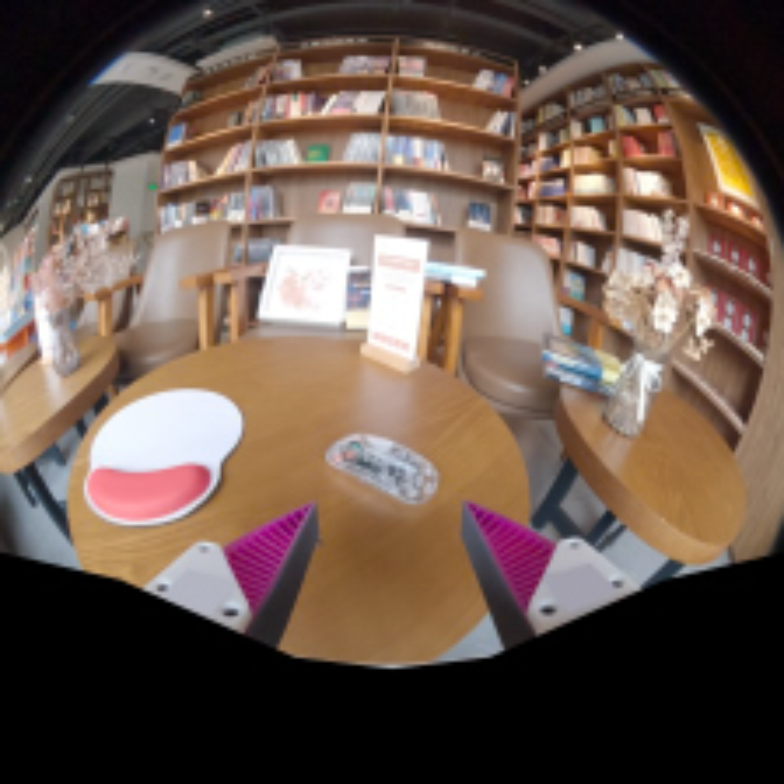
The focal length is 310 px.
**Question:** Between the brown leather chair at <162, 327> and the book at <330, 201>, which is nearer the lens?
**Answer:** the brown leather chair

